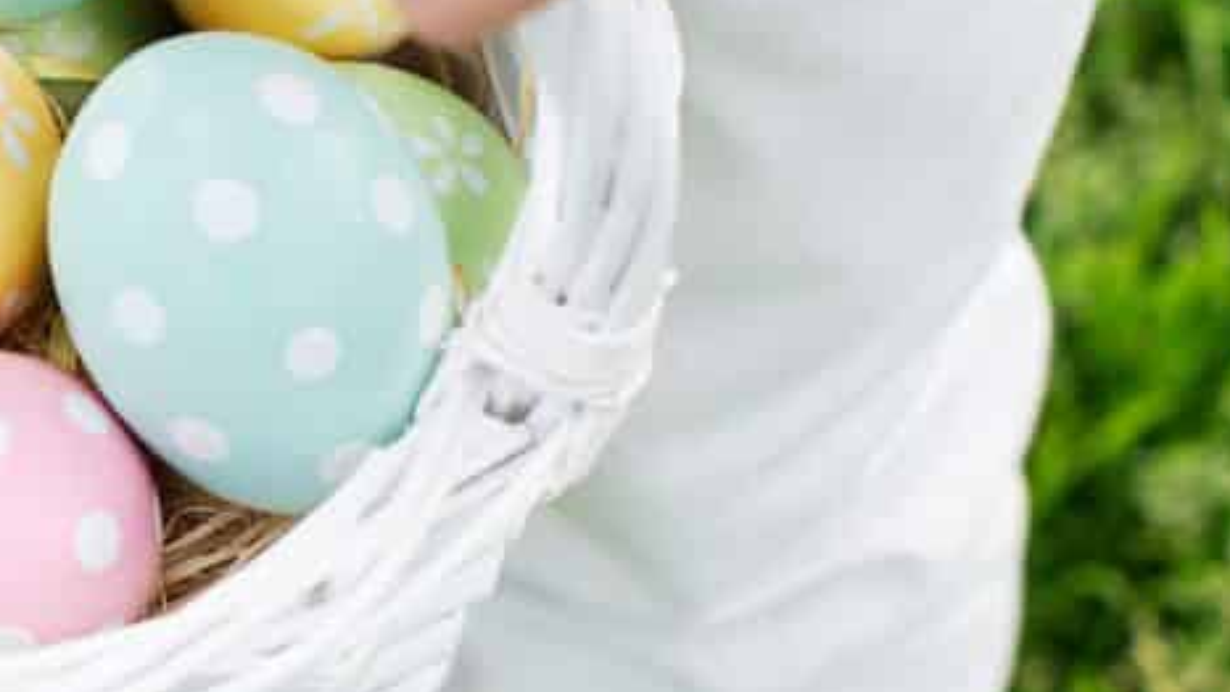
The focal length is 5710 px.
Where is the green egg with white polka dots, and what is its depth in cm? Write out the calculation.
Pixel: (252, 265)
Edge pixels: (180, 38), (323, 495)
Span in the image = √((323 - 180)² + (495 - 38)²) = 479 px
Physical span ≈ 5.9 cm
Depth = focal length × physical span / span in the image = 5710 × 5.9 / 479 = 70.3 cm
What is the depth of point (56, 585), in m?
0.71
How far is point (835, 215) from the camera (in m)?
0.72
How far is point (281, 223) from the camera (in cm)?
69.5
